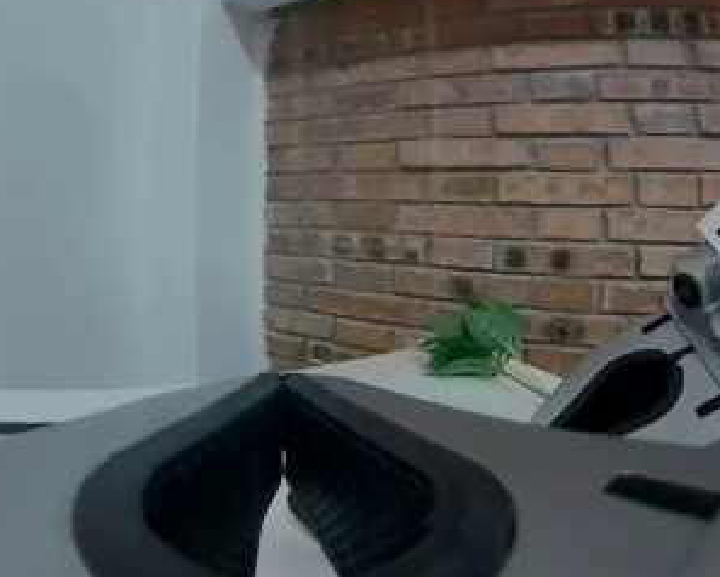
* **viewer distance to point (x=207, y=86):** 57.2 centimetres
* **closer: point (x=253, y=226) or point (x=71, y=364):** Point (x=71, y=364)
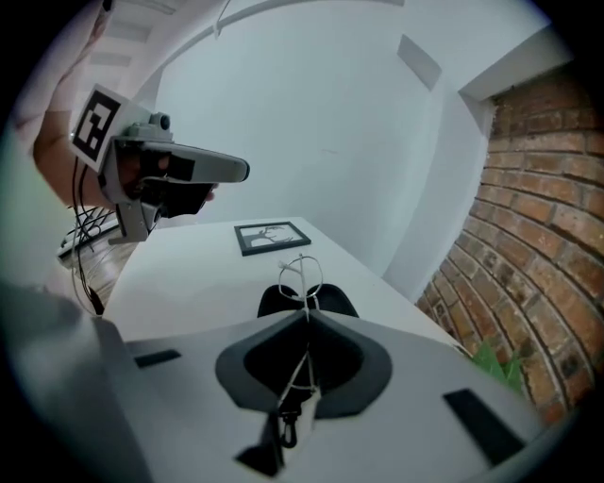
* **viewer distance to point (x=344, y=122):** 49.6 centimetres
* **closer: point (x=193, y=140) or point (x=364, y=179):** Point (x=364, y=179)
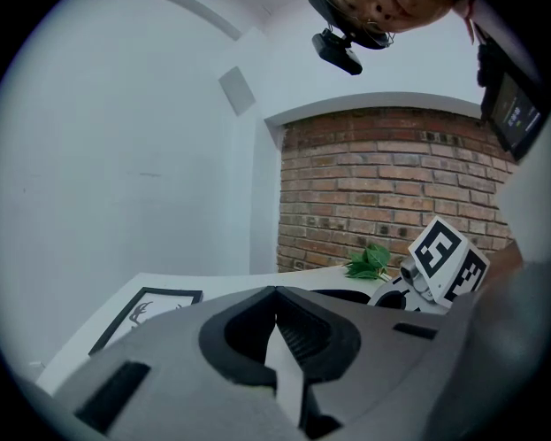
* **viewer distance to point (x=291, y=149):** 67.9 centimetres
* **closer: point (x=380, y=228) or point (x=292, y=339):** Point (x=292, y=339)
